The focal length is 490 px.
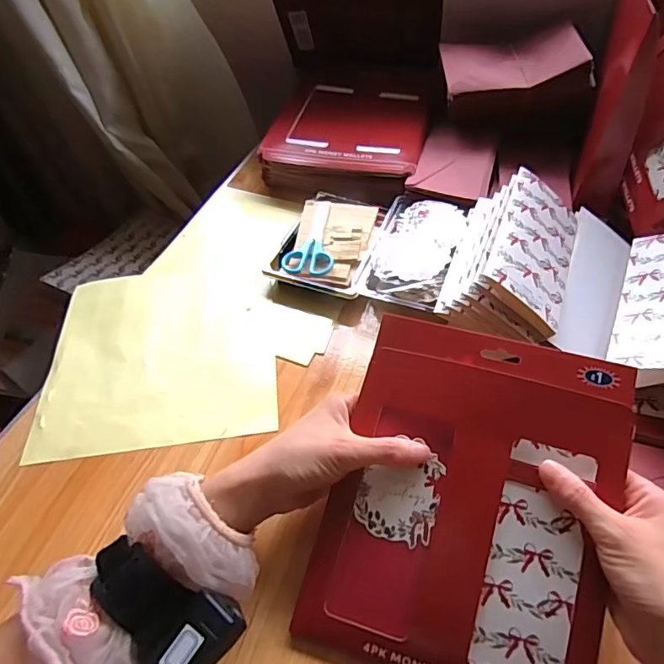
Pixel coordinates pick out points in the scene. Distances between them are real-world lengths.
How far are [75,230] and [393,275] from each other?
921 mm

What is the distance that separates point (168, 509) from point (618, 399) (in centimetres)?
30.8

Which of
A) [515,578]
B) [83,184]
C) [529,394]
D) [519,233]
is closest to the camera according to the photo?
[515,578]

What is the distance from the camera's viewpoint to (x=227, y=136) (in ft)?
3.466

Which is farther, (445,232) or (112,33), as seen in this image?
(112,33)

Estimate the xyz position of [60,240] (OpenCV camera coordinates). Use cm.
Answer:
(-59.3, -20.2, 116.6)

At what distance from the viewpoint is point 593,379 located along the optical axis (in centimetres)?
33.9

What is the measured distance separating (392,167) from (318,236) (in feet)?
0.465

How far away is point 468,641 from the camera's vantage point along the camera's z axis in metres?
0.305

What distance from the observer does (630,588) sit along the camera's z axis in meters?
0.267

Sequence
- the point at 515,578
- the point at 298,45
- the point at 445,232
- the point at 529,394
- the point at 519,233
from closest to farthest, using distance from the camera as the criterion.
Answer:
the point at 515,578 < the point at 529,394 < the point at 519,233 < the point at 445,232 < the point at 298,45

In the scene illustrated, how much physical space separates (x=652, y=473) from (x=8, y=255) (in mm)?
1224

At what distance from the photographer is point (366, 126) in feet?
2.222

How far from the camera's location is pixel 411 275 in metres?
0.510

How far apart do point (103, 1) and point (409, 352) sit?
0.781 metres

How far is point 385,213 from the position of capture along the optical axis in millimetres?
595

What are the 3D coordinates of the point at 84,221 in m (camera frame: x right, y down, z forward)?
(-0.544, -0.247, 1.170)

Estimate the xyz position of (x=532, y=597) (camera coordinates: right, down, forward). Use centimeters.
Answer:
(13.1, 17.3, 30.7)

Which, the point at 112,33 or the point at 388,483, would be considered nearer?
the point at 388,483

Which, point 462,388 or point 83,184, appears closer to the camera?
point 462,388

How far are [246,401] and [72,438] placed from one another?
0.482 feet

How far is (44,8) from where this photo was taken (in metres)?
0.763

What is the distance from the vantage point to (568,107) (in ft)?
2.009
